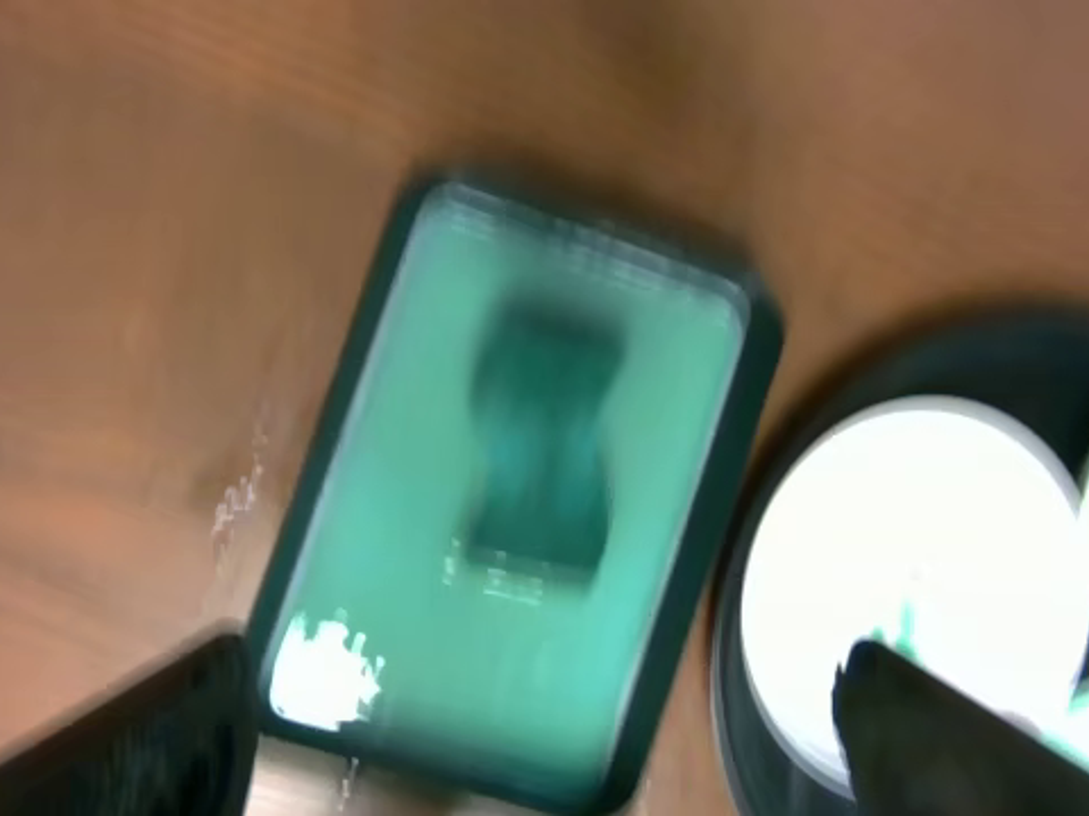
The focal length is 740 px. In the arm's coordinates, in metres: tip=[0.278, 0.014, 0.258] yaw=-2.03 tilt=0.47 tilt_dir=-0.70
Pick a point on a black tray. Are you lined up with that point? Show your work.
Black tray: pixel (1044, 361)
Where the gripper would land: (479, 479)
Gap right in the image: about 0.298 m
Gap up in the image: about 0.064 m
Image right, in the arm's axes = (cos(yaw), sin(yaw)) = (cos(-2.03), sin(-2.03)) = (-0.443, -0.896)
Image up, in the arm's axes = (-sin(yaw), cos(yaw)) = (0.896, -0.443)
Move = gap right * image right + gap up * image up = 0.298 * (-0.443, -0.896) + 0.064 * (0.896, -0.443) = (-0.075, -0.295) m
New position = tip + move = (0.278, 0.014) + (-0.075, -0.295) = (0.203, -0.281) m
Length of the move = sqrt((-0.075)^2 + (-0.295)^2) = 0.304 m
Lined up (within 0.02 m)? 0.304 >= 0.02, so no
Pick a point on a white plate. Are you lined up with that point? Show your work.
White plate: pixel (913, 540)
Where the gripper would land: (479, 479)
Gap right in the image: about 0.224 m
Gap up in the image: about -0.031 m
Image right, in the arm's axes = (cos(yaw), sin(yaw)) = (cos(-2.03), sin(-2.03)) = (-0.443, -0.896)
Image up, in the arm's axes = (-sin(yaw), cos(yaw)) = (0.896, -0.443)
Move = gap right * image right + gap up * image up = 0.224 * (-0.443, -0.896) + (-0.031) * (0.896, -0.443) = (-0.127, -0.187) m
New position = tip + move = (0.278, 0.014) + (-0.127, -0.187) = (0.151, -0.173) m
Length of the move = sqrt((-0.127)^2 + (-0.187)^2) = 0.226 m
Lined up (within 0.02 m)? 0.226 >= 0.02, so no
